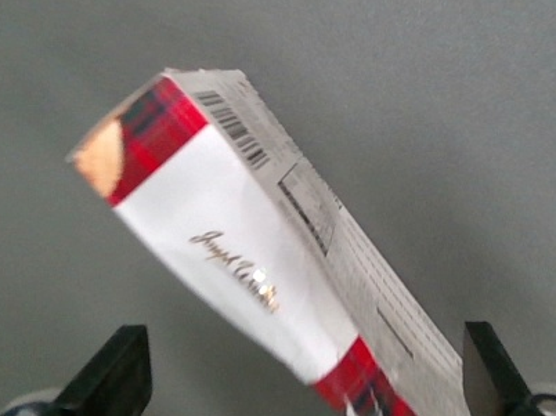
lateral move to align with the red cookie box at (270, 272) = Left 0.7 centimetres
EE-frame vertical error the red cookie box at (270, 272) = Up 2.2 centimetres
